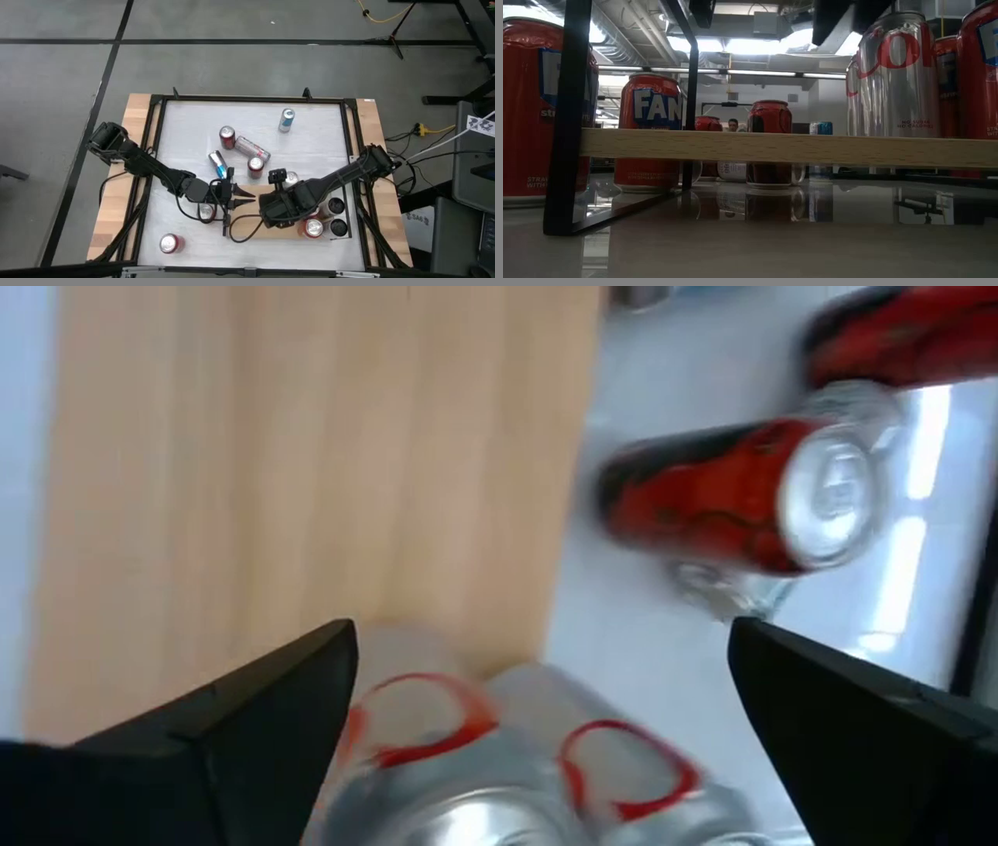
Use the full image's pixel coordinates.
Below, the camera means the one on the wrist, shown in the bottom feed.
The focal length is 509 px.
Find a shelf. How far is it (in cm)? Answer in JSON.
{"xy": [312, 471], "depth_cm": 19.4}
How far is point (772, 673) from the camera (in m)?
0.094
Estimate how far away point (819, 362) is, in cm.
31.8
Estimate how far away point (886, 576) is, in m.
0.386
